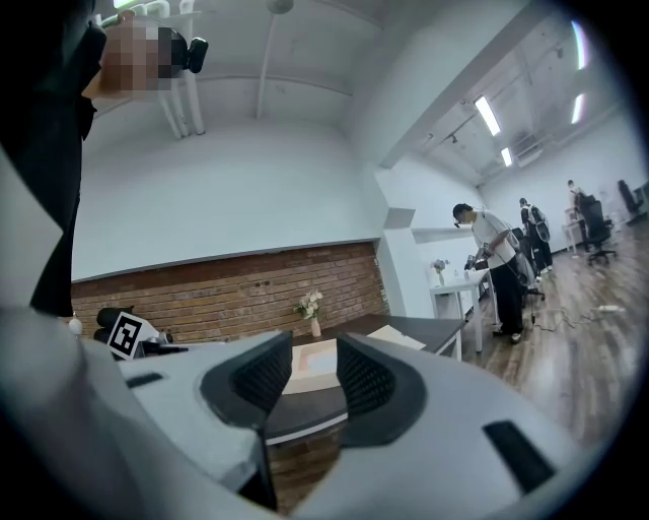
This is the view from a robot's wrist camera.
(1) Looking at this photo, what's the depth of the surface at column 347, row 130? A rough figure will do.
Solution: 1595 mm
(2) Give me the depth of the surface at column 436, row 301. A rough figure will do.
Solution: 1573 mm
(3) What's the depth to the surface at column 196, row 272? A rough figure will do.
Solution: 947 mm
